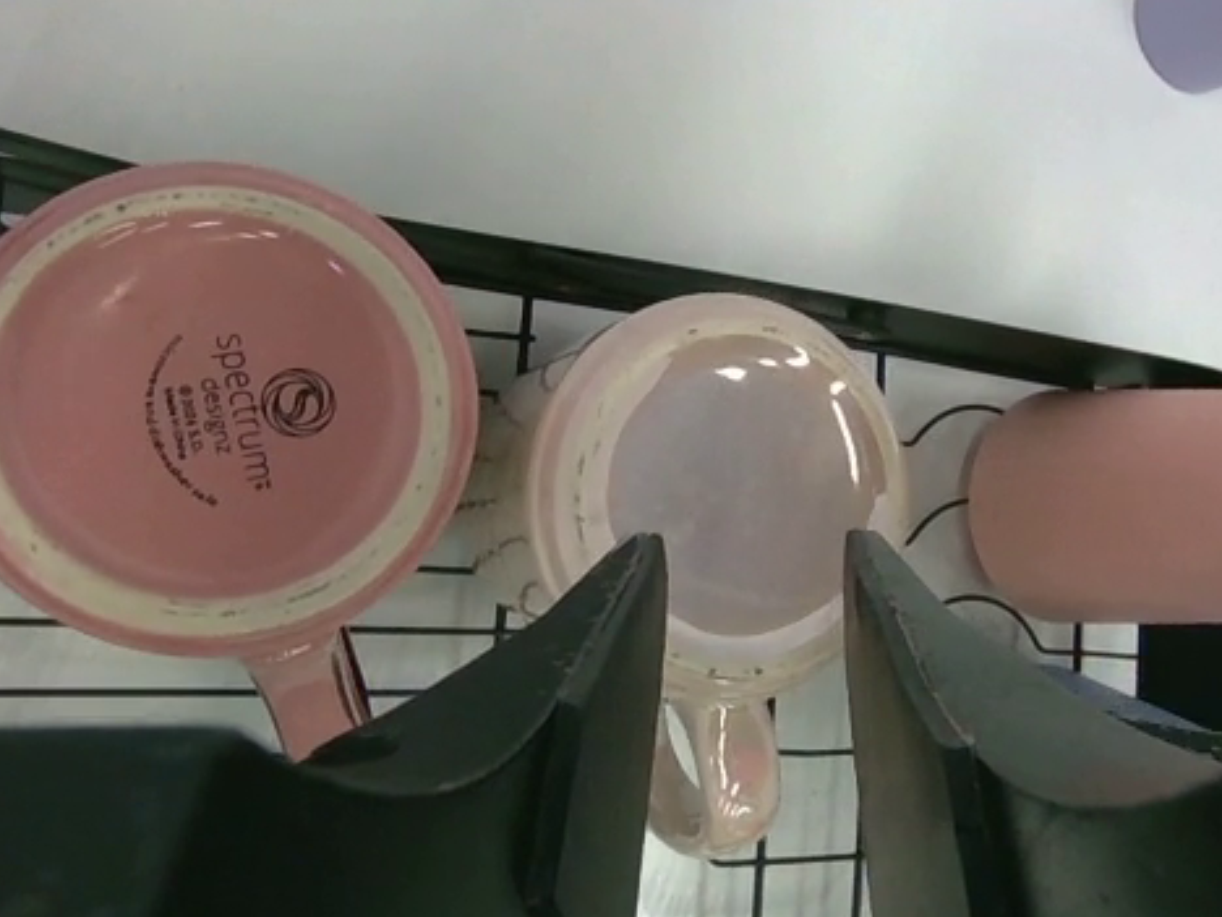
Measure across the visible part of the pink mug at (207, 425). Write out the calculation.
True span ≈ 8.3 cm
Edge pixels: (86, 632), (341, 197)
Apparent span = √((341 − 86)² + (632 − 197)²) = 504 px
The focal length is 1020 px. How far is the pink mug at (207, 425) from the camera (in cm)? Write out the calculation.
Distance from the camera = focal length × true span ÷ apparent span = 1020 × 8.3 ÷ 504 = 16.8 cm
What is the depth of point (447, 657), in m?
0.297
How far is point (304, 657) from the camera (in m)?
0.195
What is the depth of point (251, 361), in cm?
17.5
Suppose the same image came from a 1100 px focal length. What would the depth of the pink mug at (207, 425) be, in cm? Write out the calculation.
Distance from the camera = focal length × true span ÷ apparent span = 1100 × 8.3 ÷ 504 = 18.1 cm
